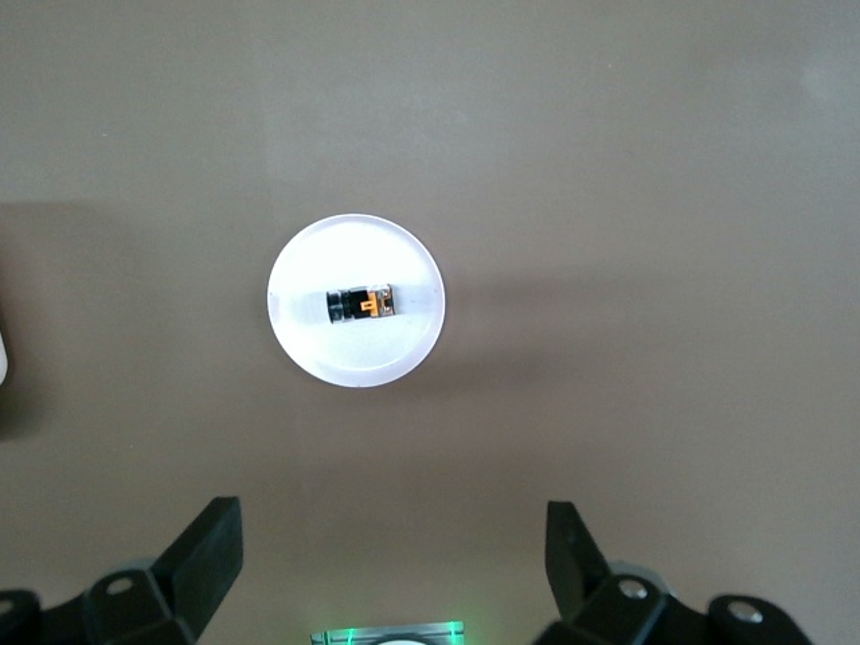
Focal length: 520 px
TCP vertical move in camera frame for the component at pixel column 356, row 303: up
the component at pixel column 356, row 303 left/right of gripper: left
